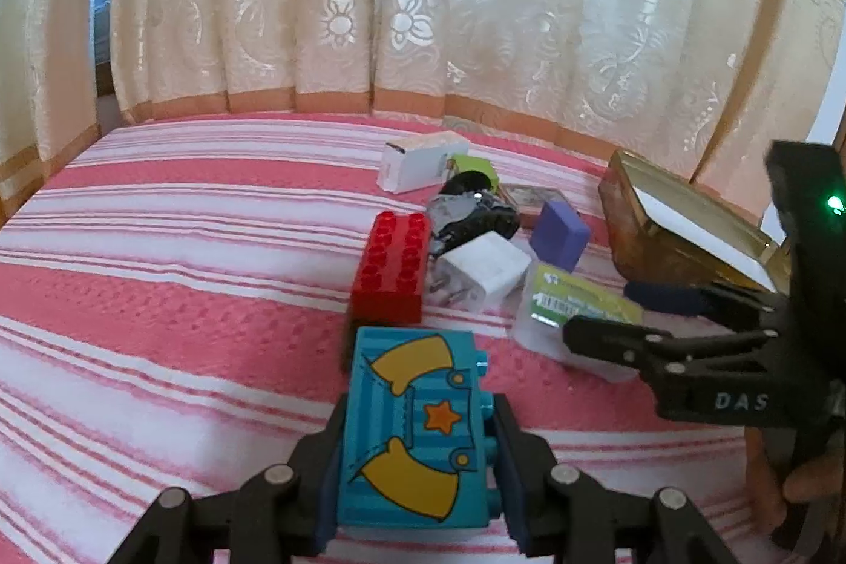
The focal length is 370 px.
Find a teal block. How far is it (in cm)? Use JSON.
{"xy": [418, 430], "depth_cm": 9.6}
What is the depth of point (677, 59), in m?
0.32
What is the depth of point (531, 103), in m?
0.40
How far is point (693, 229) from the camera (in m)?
0.36
